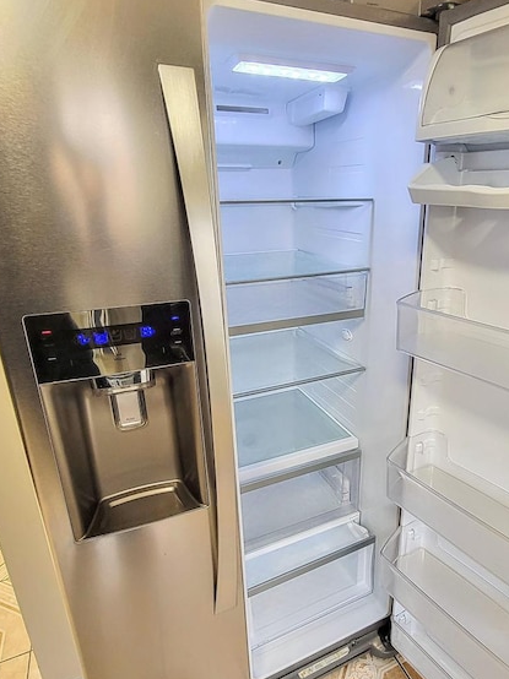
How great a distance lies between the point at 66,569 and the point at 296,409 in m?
0.95

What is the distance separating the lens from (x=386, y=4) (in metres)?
0.83

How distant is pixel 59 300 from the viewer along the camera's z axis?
720mm

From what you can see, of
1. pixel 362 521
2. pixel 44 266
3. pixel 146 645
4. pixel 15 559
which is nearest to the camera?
pixel 44 266

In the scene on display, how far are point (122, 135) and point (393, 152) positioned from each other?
26.0 inches

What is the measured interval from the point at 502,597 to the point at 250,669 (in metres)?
0.70

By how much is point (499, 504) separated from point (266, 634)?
32.9 inches

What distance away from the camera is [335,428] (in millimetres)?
1469

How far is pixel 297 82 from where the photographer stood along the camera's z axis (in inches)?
43.6

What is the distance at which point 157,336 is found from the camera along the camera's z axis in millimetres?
770

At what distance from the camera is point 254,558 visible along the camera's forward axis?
1.36 metres

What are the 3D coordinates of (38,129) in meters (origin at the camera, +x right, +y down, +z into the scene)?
(-0.29, -0.29, 0.65)

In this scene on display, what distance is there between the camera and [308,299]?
55.8 inches

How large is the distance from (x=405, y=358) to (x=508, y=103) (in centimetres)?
60

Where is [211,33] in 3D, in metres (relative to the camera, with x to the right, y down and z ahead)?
(-0.07, -0.56, 0.82)

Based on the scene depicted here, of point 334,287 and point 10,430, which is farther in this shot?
point 334,287

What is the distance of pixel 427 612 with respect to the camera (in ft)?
3.60

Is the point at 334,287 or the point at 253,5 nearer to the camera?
the point at 253,5

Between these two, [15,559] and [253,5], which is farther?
[15,559]

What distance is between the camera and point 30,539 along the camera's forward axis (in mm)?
1150

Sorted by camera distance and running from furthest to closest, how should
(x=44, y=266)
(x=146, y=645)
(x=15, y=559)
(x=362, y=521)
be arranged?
(x=362, y=521) → (x=15, y=559) → (x=146, y=645) → (x=44, y=266)

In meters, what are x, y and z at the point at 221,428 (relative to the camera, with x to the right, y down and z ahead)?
(-0.06, 0.17, 0.83)

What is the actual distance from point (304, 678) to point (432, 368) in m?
1.02
